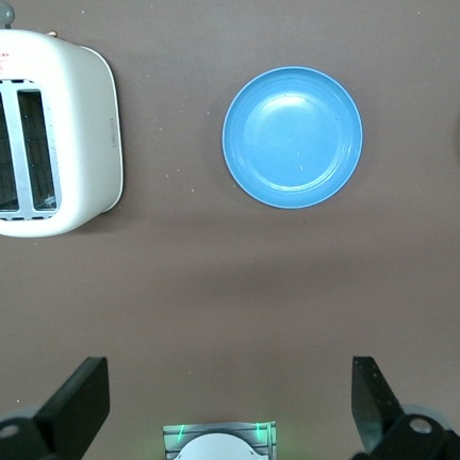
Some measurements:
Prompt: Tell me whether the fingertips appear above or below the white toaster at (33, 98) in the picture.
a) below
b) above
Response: a

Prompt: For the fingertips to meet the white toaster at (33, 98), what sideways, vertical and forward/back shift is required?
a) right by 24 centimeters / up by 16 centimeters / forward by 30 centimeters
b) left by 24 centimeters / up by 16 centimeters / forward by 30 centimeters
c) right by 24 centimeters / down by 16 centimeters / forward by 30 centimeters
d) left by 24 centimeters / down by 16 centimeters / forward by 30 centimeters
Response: b

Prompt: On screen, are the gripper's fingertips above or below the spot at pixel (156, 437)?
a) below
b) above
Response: b

